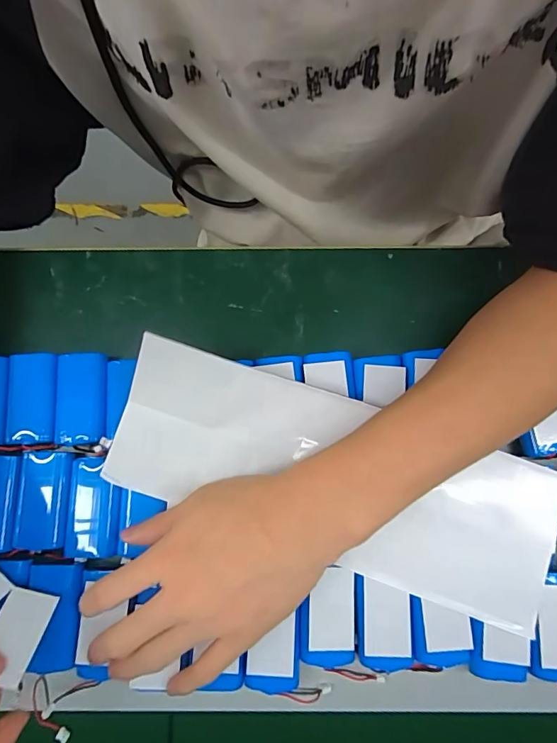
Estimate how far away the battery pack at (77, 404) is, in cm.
33.3
